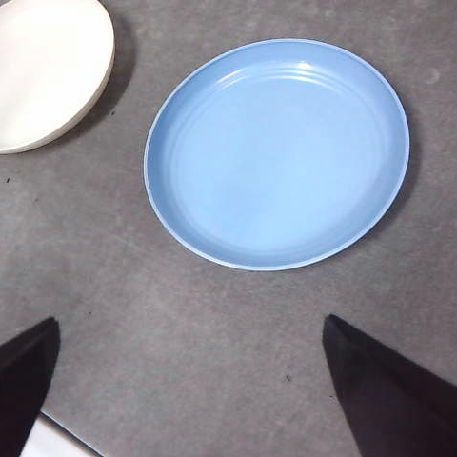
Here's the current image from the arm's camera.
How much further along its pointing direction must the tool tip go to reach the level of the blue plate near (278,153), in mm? 243
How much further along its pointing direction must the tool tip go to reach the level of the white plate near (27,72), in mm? 385
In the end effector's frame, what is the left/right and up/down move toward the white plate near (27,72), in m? 0.175 left, then 0.059 up
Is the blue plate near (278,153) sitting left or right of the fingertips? right
